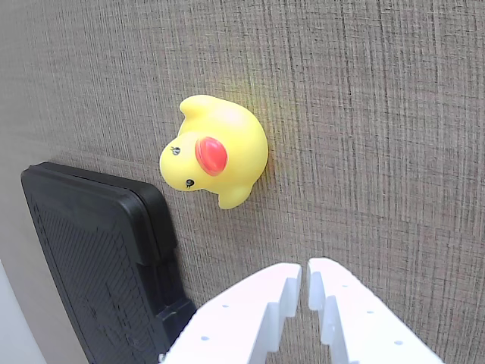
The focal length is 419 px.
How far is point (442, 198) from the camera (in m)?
0.116
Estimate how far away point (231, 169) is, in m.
0.137
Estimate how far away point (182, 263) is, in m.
0.192
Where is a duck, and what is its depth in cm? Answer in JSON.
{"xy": [216, 154], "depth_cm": 13.2}
